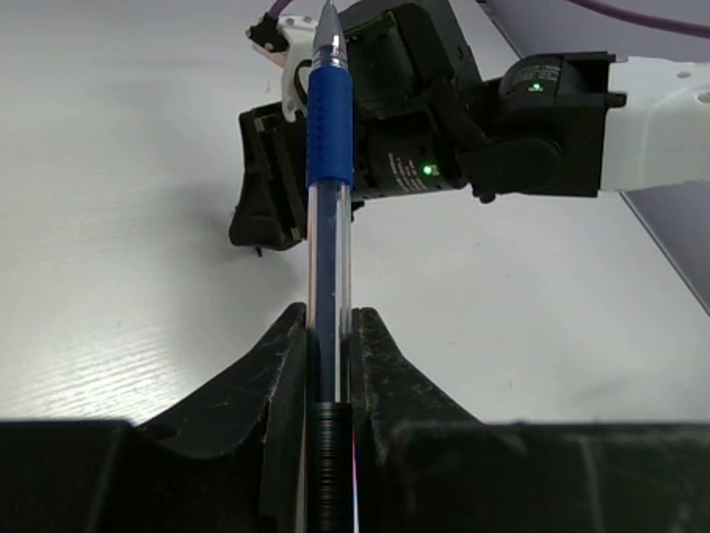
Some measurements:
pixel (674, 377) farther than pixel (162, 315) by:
8.8 inches.
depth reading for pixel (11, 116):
18.4 inches.
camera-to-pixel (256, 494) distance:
2.8 inches.
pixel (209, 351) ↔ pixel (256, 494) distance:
14.9 inches.
